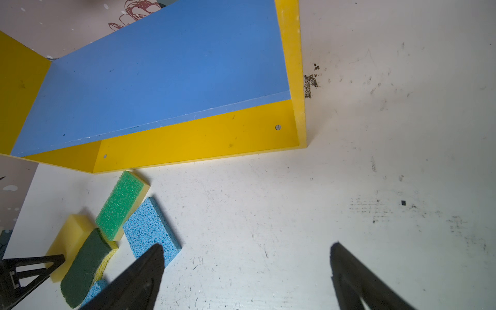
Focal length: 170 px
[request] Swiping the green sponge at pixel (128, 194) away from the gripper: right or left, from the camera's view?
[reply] left
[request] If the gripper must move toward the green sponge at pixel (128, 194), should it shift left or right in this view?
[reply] left
